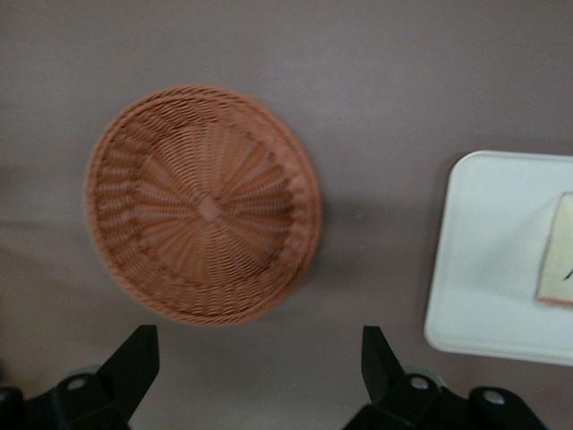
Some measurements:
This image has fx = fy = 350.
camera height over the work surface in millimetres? 449
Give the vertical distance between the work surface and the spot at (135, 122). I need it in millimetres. 47
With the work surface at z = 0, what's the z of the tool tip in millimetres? 303
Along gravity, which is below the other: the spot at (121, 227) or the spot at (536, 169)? spot at (536, 169)
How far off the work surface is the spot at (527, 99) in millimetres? 0
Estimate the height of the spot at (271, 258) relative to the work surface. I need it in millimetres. 16
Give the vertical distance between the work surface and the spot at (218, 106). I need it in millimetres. 42
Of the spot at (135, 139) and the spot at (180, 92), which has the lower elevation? spot at (135, 139)
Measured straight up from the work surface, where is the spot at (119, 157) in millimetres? 37
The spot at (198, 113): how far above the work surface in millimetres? 29
